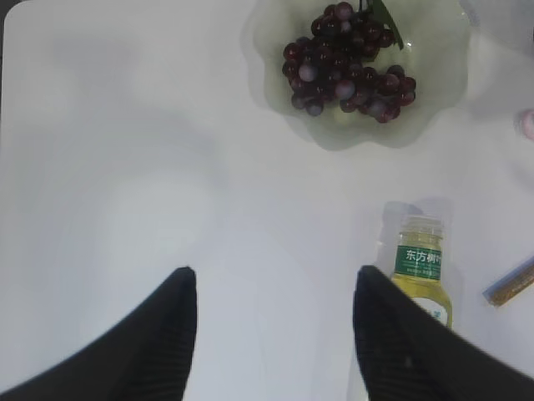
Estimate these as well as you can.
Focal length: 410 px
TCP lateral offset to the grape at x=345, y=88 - 69 mm right
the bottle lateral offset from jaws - 136 mm right
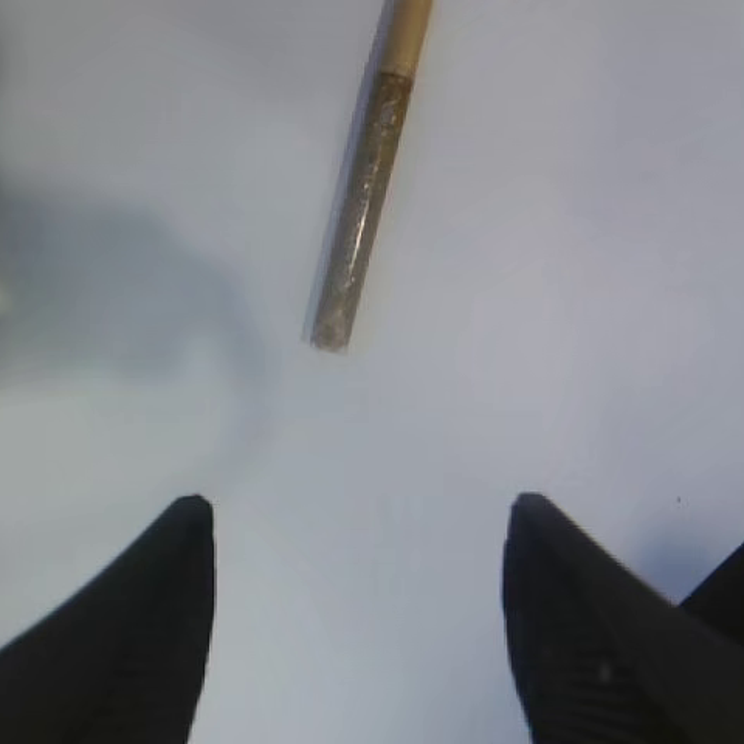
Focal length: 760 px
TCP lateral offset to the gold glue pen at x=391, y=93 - 13 mm right
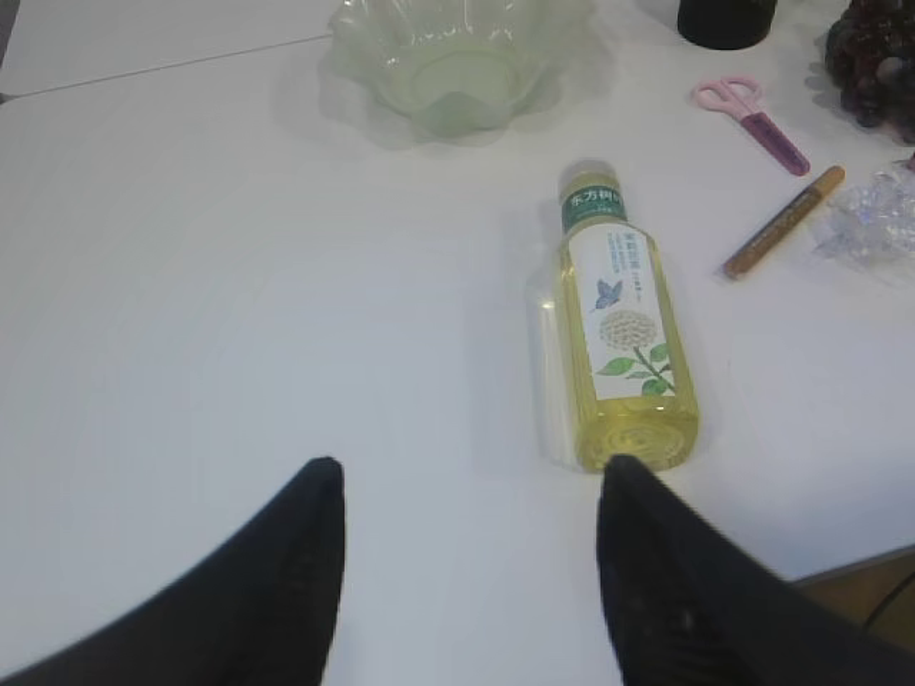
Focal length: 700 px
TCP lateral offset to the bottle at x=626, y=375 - 78 mm right
